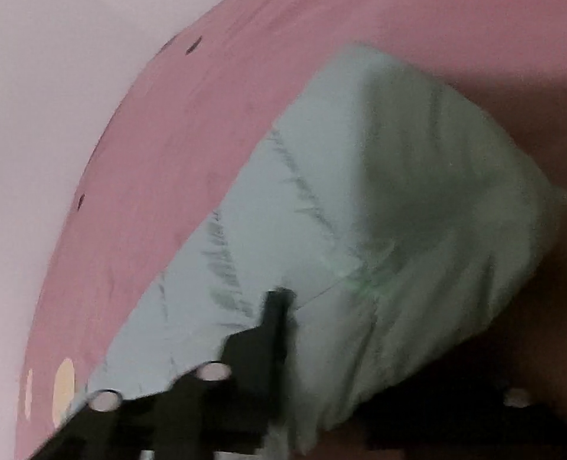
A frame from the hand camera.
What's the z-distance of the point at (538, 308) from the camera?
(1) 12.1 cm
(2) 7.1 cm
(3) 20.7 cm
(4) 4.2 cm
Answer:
2
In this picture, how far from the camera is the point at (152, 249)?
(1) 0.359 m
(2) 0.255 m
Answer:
2
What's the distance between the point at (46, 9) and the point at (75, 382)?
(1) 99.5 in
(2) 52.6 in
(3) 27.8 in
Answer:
3
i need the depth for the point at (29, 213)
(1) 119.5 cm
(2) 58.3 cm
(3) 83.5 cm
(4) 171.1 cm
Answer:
2
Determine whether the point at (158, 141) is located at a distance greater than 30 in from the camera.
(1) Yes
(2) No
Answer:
2
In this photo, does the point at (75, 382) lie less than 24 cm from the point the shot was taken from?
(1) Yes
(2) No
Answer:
2
